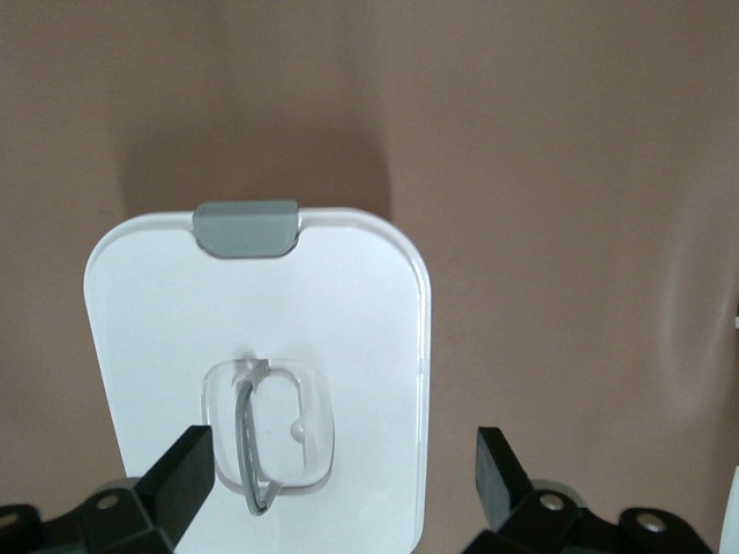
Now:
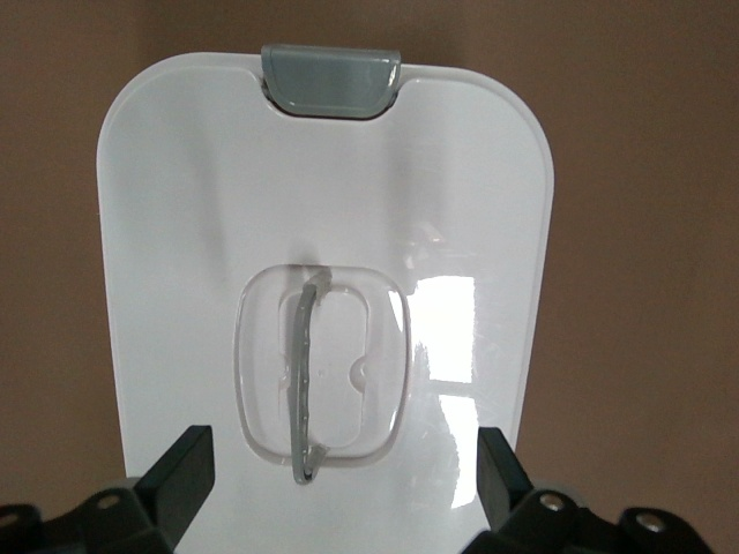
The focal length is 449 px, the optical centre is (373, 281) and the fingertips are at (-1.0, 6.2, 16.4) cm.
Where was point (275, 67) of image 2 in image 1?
[203, 228]
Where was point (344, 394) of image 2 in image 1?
[288, 445]
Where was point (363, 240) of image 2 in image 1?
[287, 340]
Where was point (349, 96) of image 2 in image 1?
[261, 243]
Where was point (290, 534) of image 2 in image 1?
[260, 544]
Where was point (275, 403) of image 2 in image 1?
[237, 452]
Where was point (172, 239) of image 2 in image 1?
[146, 346]
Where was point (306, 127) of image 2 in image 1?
[233, 266]
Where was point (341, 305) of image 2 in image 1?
[278, 384]
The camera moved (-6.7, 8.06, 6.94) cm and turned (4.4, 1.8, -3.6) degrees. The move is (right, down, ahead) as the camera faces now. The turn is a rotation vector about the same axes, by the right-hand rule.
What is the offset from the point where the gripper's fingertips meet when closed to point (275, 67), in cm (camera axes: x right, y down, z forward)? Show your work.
Same point in image 1: (203, 228)
Lens distortion: small
Without the rotation = (203, 228) rotated by (-4.4, -1.8, 3.6) degrees = (191, 251)
Disparity in y = 251 - 67 = 184 px
Pixels from centre = 251 - 281 = -30 px
Depth = (focal length * move down - pixels from centre * move ahead) / disparity = (449 * 8.06 - (-30) * 6.94) / 184 = (3618.94 - (-208.2)) / 184 = 3827.14 / 184 = 20.8 cm
Right of the camera = (x - centre x) * depth / focal length = (275 - 373) * 20.8 / 449 = -4.5 cm
Down from the camera = (y - centre y) * depth / focal length = (67 - 281) * 20.8 / 449 = -9.9 cm
From the fingertips = (right, down, depth) - fingertips = (-4.5, -9.9, 20.8) - (-1.0, 6.2, 16.4) = (-3.5, -16.1, 4.4) cm
Would closing now pinch that exact spot? no
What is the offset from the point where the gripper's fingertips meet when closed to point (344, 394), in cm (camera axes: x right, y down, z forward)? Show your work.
Same point in image 1: (288, 445)
Lens distortion: small
Without the rotation = (288, 445) rotated by (-4.4, -1.8, 3.6) degrees = (259, 480)
Disparity in y = 480 - 394 = 86 px
Pixels from centre = 480 - 281 = 199 px
Depth = (focal length * move down - pixels from centre * move ahead) / disparity = (449 * 8.06 - 199 * 6.94) / 86 = (3618.94 - 1381.06) / 86 = 2237.88 / 86 = 26.0 cm
Right of the camera = (x - centre x) * depth / focal length = (344 - 373) * 26.0 / 449 = -1.7 cm
Down from the camera = (y - centre y) * depth / focal length = (394 - 281) * 26.0 / 449 = 6.5 cm
From the fingertips = (right, down, depth) - fingertips = (-1.7, 6.5, 26.0) - (-1.0, 6.2, 16.4) = (-0.7, 0.3, 9.6) cm
Would closing now pinch that exact spot? no
